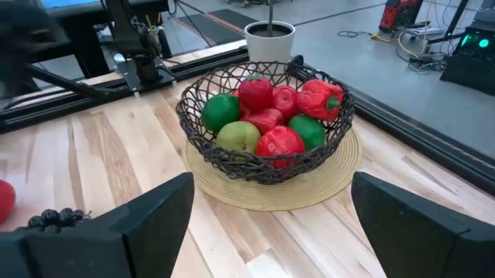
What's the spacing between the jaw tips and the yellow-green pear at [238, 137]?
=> about 12.6 in
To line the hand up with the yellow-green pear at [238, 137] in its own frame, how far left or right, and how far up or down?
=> left by 1.3 in / down by 3.6 in
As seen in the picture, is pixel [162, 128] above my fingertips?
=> yes
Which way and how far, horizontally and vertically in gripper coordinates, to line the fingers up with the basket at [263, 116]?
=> right by 0.4 in / down by 2.6 in
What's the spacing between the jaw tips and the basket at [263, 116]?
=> about 14.2 in
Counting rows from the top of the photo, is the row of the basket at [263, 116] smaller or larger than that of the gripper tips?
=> smaller
